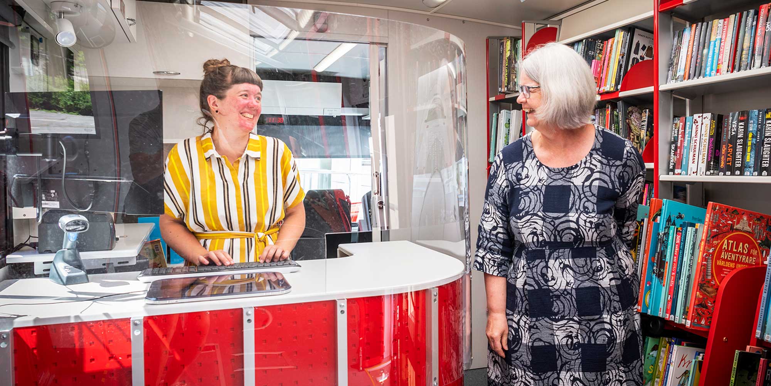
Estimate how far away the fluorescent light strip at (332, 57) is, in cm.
121.6
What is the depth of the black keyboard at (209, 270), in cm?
114.2
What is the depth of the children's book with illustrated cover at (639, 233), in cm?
204.9
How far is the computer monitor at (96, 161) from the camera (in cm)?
105.7
